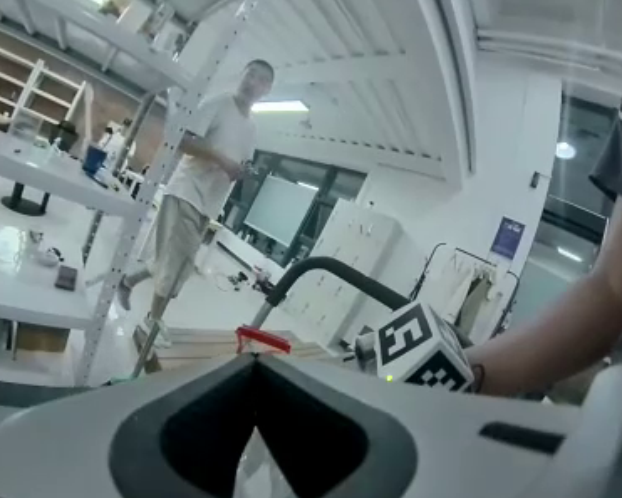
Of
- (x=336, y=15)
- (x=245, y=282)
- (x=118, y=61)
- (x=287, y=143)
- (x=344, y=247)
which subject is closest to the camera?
(x=118, y=61)

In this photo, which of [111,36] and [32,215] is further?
[32,215]

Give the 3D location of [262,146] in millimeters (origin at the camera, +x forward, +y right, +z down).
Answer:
(5307, -1025, -2294)

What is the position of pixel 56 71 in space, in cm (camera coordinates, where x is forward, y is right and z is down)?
(243.8, -444.0, -326.3)

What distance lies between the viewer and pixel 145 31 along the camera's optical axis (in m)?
0.435

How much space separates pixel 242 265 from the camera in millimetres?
4723

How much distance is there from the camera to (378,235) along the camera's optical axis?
3.250m

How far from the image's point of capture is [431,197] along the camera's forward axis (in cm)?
341.2

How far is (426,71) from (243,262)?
423.3cm

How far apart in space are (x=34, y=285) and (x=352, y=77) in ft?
8.987

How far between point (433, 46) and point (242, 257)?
4.451 m

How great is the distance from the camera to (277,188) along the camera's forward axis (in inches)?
201.61

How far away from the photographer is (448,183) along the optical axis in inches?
129.90

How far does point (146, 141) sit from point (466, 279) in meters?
5.836

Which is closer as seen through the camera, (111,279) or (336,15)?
(111,279)

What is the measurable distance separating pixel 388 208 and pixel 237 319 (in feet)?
8.388

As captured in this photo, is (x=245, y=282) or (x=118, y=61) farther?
(x=245, y=282)

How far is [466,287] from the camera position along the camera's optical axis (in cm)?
262.3

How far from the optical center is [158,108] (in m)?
4.103

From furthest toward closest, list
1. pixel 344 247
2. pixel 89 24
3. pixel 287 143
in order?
pixel 287 143 → pixel 344 247 → pixel 89 24

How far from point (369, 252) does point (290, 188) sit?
2.365 m

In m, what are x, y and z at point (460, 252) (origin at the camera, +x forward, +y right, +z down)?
(2.892, 1.740, 0.058)

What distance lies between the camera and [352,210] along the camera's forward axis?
3.481m
